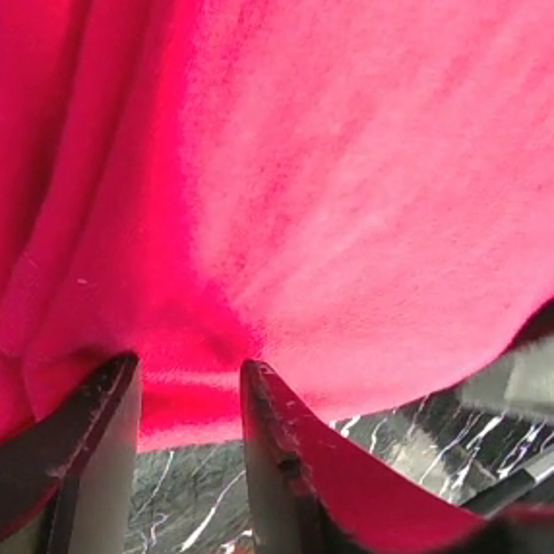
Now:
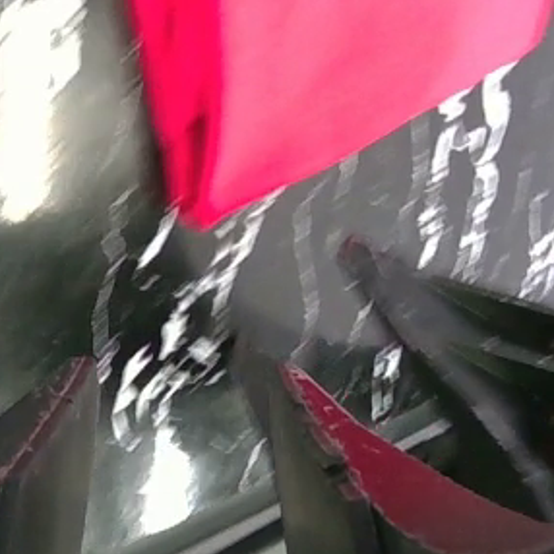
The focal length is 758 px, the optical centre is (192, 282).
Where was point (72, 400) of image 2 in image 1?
on the gripper
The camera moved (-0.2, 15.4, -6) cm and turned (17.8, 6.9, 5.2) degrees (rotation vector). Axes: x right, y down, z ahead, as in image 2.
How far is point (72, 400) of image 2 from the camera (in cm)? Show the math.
Same point in image 1: it moves with the camera, so can't triangulate
Depth by eye ≈ 12.3 cm
